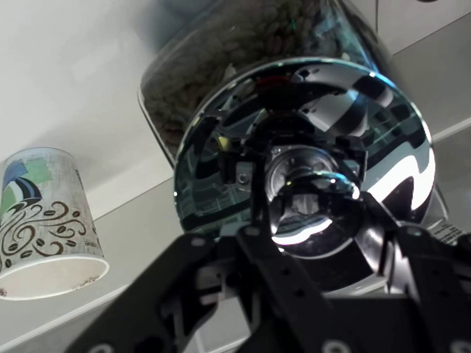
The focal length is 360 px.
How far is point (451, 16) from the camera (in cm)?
35.7
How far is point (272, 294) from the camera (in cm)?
8.7
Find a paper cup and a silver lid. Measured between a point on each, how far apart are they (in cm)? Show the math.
Paper cup: pixel (43, 221), depth ≈ 28.1 cm
Silver lid: pixel (306, 129), depth ≈ 17.1 cm
Offset in the image plane ≈ 19.5 cm
Depth offset = 28.1 - 17.1 = 11.0 cm
Straight-line distance = sqrt(offset in the image plane^2 + depth offset^2) = sqrt(19.5^2 + 11.0^2) = 22.4 cm
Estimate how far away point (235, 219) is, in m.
0.196
